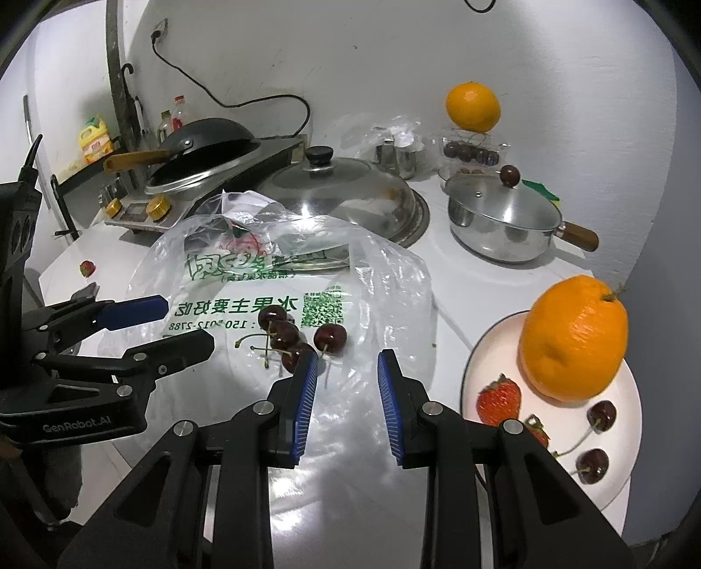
From the look of it, the point at (222,328) is 25 cm from the camera.
Seen from the camera, the point at (464,223) lies at a depth of 30 cm.
With the point at (285,499) set to zero depth, the point at (429,235) sits at 22 cm.
Looking through the camera, the point at (344,328) is about 22 cm away.
The z-distance from the camera to the point at (253,148) is 49 cm.
The point at (527,281) is at a depth of 27 cm.
